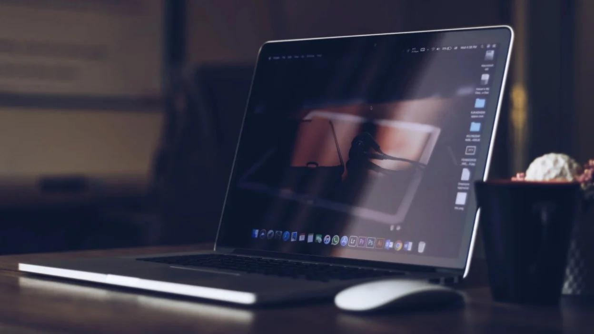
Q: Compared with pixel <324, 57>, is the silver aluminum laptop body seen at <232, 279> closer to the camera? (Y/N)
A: Y
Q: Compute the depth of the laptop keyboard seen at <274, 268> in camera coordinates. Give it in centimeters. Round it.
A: 119 cm
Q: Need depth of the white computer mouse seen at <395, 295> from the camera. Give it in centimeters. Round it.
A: 99 cm
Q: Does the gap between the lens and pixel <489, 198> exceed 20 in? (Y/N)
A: Y
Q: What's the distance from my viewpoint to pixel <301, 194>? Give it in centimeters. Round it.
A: 134 cm
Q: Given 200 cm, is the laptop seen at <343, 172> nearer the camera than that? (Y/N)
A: Y
